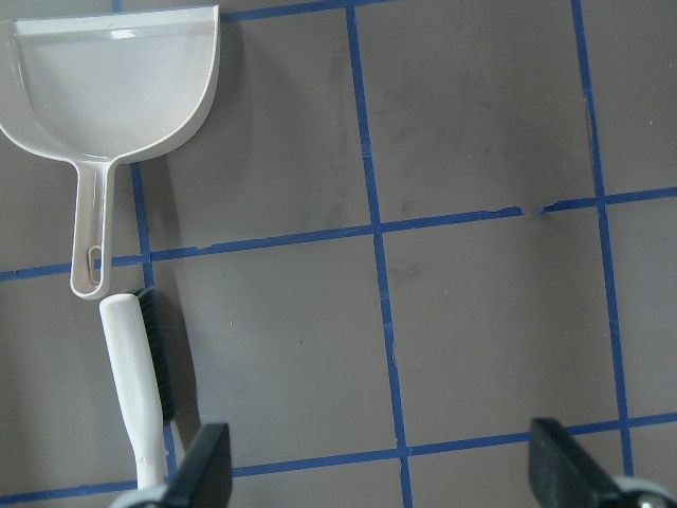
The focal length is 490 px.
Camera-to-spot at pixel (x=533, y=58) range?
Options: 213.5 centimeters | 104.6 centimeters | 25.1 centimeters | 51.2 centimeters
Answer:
51.2 centimeters
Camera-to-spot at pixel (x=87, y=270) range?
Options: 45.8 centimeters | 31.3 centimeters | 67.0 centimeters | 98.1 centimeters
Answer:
45.8 centimeters
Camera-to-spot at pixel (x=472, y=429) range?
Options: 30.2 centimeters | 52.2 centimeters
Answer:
52.2 centimeters
